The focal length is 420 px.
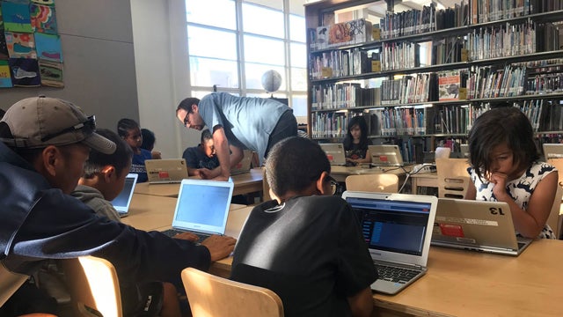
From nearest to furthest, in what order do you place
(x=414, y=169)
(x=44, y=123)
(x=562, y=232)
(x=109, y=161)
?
(x=44, y=123), (x=109, y=161), (x=562, y=232), (x=414, y=169)

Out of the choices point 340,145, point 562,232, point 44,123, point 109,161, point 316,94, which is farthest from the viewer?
point 316,94

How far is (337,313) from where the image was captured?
1127 millimetres

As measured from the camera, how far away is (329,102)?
18.7 ft

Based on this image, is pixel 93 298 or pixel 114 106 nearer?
pixel 93 298

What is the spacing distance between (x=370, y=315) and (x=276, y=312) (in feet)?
1.28

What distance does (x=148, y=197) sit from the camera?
3.00 meters

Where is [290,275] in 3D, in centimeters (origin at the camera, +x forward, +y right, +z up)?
(109, 2, -31)

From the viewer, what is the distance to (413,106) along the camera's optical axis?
16.5ft

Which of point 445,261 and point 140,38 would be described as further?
point 140,38

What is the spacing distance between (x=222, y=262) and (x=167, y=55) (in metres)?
5.72

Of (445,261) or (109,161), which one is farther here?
(109,161)

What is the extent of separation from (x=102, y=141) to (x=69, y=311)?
2.02ft

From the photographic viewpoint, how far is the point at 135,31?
20.2 feet

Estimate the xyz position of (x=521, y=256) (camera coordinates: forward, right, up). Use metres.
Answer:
(1.40, 0.81, -0.33)

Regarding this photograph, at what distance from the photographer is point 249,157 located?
412 centimetres

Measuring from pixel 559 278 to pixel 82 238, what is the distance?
4.39 ft

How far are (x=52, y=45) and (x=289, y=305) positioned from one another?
3.72 metres

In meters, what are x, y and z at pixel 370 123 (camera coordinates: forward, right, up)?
(5.39, 1.15, 0.45)

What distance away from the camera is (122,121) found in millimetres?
3742

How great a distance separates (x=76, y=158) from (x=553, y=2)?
4.53 metres

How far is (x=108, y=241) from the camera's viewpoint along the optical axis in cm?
116

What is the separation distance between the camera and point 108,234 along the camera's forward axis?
46.1 inches
